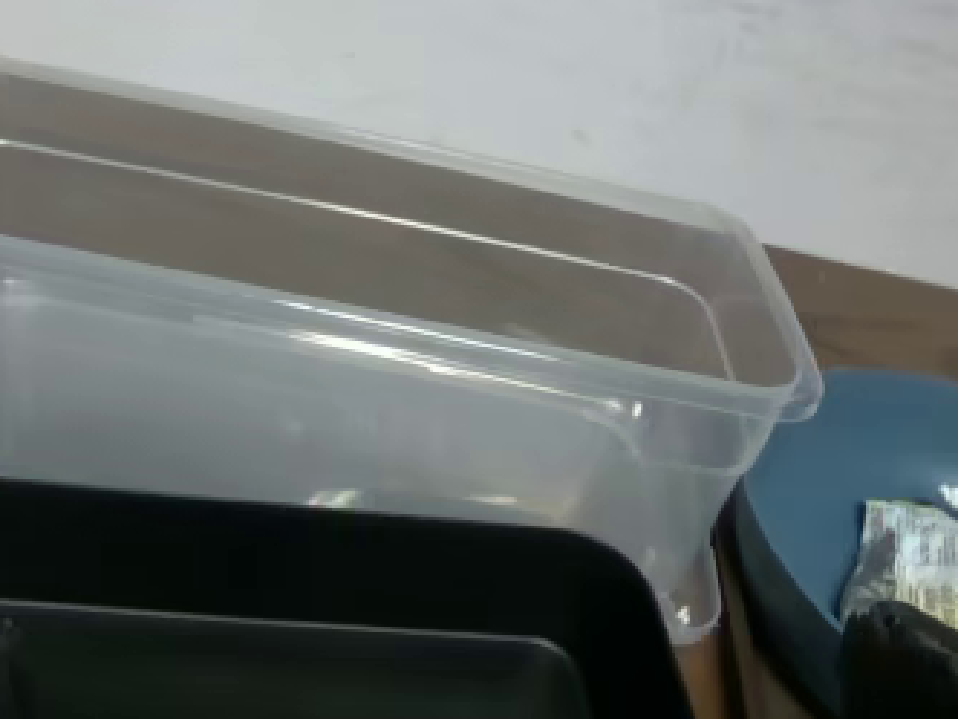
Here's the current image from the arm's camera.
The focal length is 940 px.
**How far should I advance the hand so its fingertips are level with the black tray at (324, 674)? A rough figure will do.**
134 mm

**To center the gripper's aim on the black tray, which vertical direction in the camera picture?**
Down

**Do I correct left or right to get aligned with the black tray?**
Left

